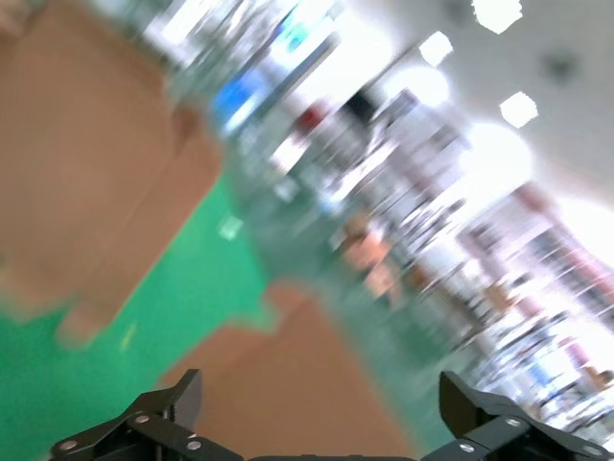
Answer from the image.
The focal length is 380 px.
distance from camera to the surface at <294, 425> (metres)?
0.344 metres

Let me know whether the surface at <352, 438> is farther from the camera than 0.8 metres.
no

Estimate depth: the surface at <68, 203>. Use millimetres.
390 millimetres

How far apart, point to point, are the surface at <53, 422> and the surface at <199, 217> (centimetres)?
56.3 centimetres

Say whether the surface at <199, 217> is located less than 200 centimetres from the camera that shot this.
yes

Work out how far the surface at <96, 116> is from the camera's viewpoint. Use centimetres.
36.8 centimetres

